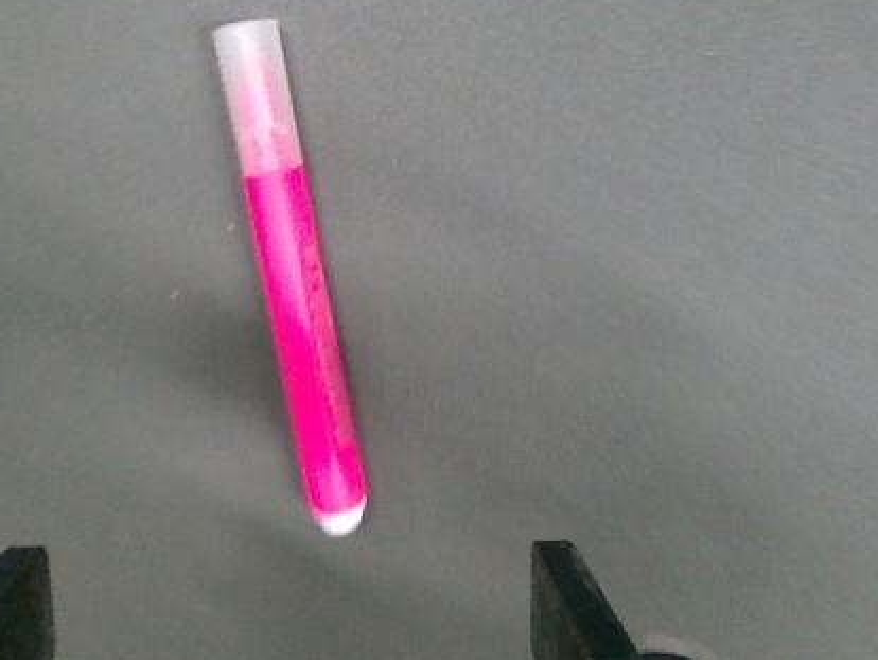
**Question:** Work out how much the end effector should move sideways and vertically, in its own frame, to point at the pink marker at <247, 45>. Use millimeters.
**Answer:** left: 13 millimeters, up: 117 millimeters

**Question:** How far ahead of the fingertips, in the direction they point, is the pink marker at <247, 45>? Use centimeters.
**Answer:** 4.2 centimeters

